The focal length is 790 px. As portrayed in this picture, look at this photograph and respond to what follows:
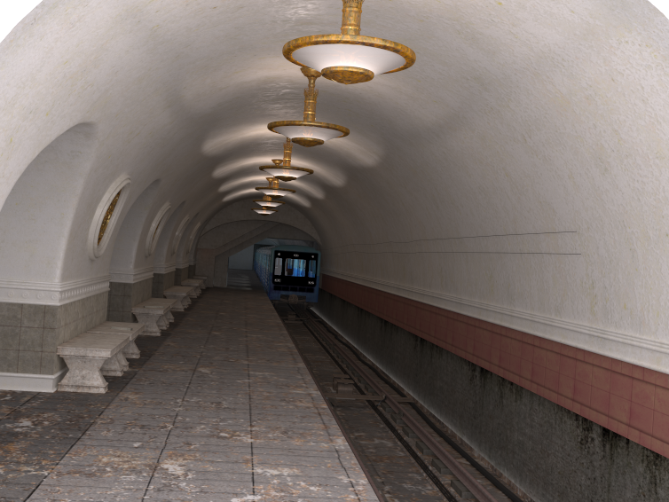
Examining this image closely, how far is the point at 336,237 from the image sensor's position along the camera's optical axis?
27855 millimetres

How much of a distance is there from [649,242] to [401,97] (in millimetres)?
4050

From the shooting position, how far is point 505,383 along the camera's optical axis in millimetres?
10766

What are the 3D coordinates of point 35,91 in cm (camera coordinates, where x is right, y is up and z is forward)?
(-213, 114, 553)

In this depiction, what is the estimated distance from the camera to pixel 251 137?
1493cm

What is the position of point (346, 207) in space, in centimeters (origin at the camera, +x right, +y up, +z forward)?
(33, 120, 2201)

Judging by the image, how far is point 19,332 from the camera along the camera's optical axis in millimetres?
8704

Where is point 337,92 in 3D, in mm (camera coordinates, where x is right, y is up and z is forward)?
(41, 2169, 10761)

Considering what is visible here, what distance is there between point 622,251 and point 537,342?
246 cm

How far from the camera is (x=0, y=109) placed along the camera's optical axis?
516cm

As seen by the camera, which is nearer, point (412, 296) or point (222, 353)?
point (222, 353)

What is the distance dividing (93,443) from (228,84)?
489cm

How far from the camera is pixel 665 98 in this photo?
5.63 m

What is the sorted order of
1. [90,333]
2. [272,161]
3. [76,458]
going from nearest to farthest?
1. [76,458]
2. [90,333]
3. [272,161]

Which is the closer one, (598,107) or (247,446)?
(598,107)

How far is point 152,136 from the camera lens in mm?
10053

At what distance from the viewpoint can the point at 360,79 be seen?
19.3 ft

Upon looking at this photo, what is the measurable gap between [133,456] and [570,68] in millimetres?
4737

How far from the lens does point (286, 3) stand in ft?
22.8

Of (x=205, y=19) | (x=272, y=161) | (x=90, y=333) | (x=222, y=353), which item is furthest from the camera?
(x=272, y=161)

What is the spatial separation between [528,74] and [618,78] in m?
1.18

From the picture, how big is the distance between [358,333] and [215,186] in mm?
6268
